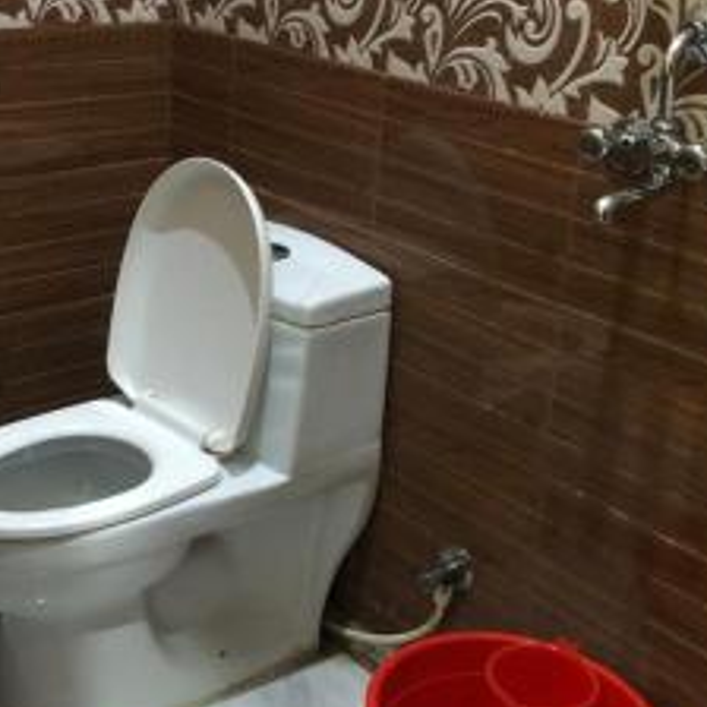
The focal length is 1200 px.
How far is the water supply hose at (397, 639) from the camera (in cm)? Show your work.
Edges: (326, 632), (453, 590)
Physical size ~ 22.2 cm
Size in pixels = sqrt((453 - 326)**2 + (632 - 590)**2) = 134 px
Depth = focal length * physical size / size in pixels = 1200 * 22.2 / 134 = 198.8 cm
